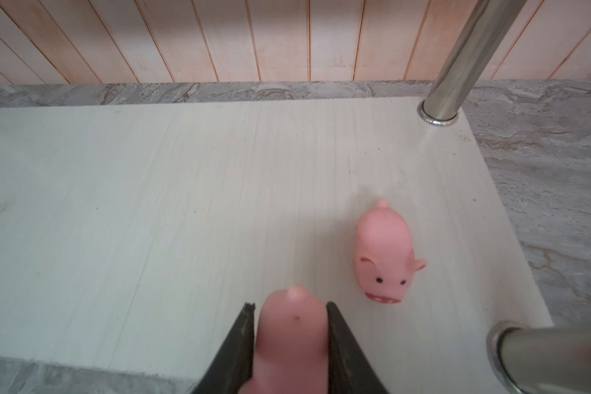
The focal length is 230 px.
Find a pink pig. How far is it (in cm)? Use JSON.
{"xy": [386, 263], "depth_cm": 11.8}
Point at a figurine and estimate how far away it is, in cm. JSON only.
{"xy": [289, 363], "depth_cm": 7.3}
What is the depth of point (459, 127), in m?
0.19
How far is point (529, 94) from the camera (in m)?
0.28
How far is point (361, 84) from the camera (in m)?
0.33
